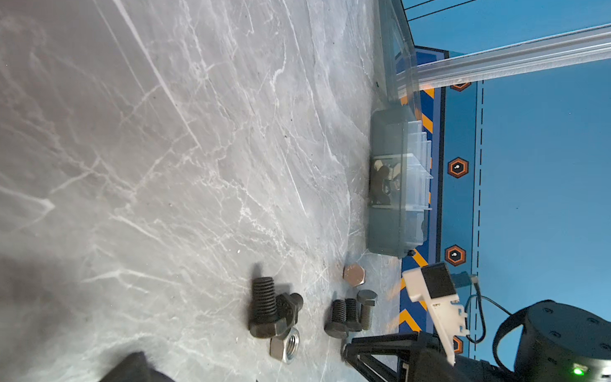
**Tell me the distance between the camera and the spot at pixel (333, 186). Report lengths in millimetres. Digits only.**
303

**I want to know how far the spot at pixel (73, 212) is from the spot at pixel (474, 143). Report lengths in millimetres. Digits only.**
781

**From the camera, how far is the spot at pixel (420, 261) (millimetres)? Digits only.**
728

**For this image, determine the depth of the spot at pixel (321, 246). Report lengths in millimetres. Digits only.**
279

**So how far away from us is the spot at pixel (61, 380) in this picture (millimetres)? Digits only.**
90

